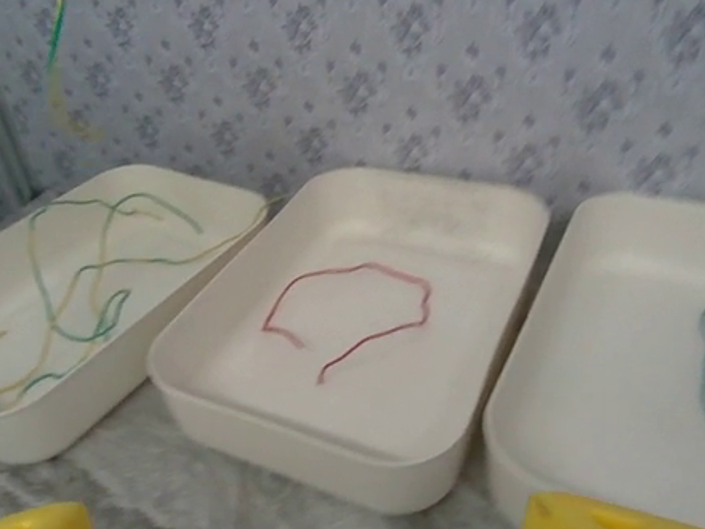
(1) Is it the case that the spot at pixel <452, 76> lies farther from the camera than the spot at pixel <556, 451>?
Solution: Yep
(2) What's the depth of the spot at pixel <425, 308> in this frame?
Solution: About 62.0 centimeters.
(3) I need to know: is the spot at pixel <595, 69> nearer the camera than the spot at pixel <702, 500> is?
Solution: Nope
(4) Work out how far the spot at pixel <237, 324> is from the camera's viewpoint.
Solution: It's about 59.6 centimeters away.
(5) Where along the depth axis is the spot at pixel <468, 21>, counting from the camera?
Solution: 58.9 centimeters.
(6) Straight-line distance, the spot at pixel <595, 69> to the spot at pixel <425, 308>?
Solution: Roughly 26.2 centimeters in a straight line.
